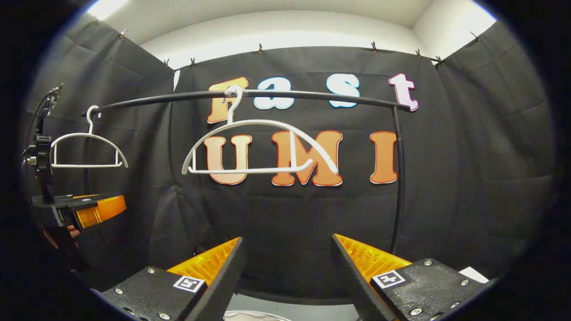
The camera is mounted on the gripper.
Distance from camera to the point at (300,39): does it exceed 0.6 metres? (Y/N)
Y.

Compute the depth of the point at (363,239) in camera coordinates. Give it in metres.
0.839

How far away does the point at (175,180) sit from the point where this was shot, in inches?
41.7

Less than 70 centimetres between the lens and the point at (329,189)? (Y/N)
N.

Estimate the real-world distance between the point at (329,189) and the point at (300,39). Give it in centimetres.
141.1

